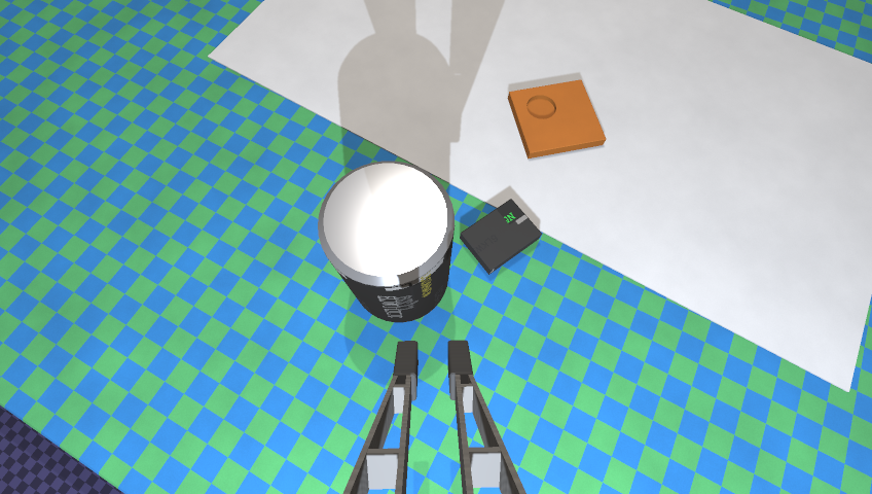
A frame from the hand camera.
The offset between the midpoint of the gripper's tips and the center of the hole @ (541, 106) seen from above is 24 cm.
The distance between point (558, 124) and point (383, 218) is 22 cm.
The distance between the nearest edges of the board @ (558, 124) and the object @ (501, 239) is 5 cm.
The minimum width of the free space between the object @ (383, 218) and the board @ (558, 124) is 11 cm.
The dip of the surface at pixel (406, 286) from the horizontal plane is 89°.
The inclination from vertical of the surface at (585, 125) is 90°.
